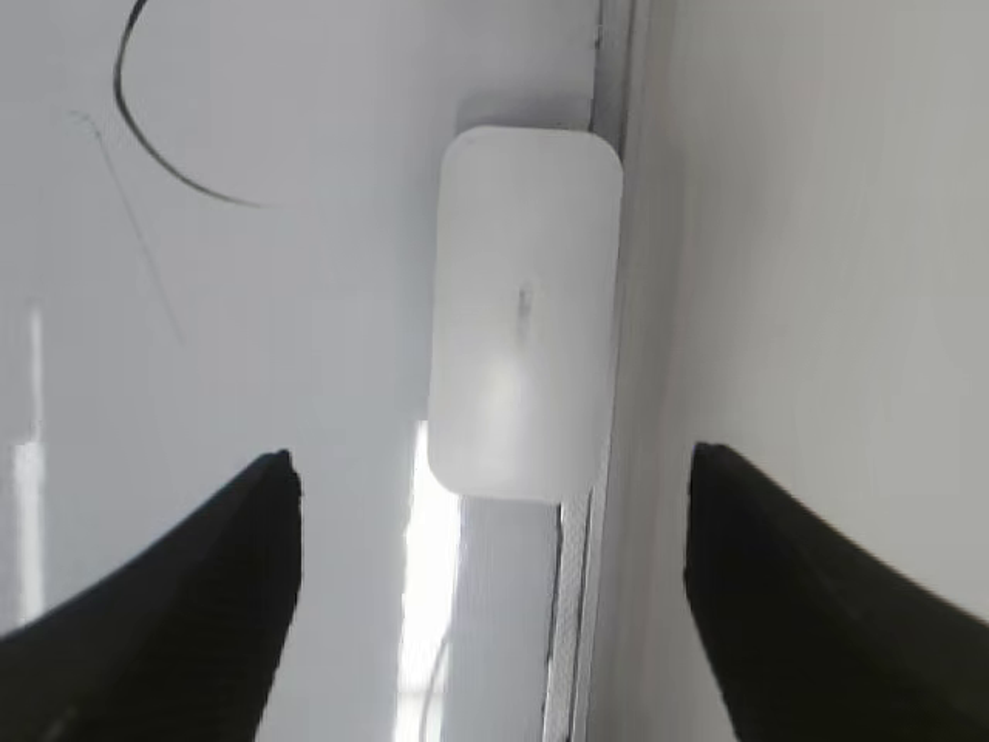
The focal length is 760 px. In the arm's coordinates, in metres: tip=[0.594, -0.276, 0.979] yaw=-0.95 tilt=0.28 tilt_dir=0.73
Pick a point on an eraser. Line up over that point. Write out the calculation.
Eraser: pixel (526, 311)
Where the gripper would land: (495, 351)
Error right in the image ≈ 0.010 m
Error up in the image ≈ 0.015 m
Image right, in the arm's axes = (cos(yaw), sin(yaw)) = (cos(-0.95), sin(-0.95)) = (0.582, -0.813)
Image up, in the arm's axes = (-sin(yaw), cos(yaw)) = (0.813, 0.582)
Move = error right × image right + error up × image up = 0.010 × (0.582, -0.813) + 0.015 × (0.813, 0.582) = (0.018, 0.001) m
Goal = tip + move = (0.594, -0.276) + (0.018, 0.001) = (0.612, -0.275) m
Length of the move = √(0.018² + 0.001²) = 0.018 m
Lined up already (within 0.02 m)? 0.018 < 0.02, so yes
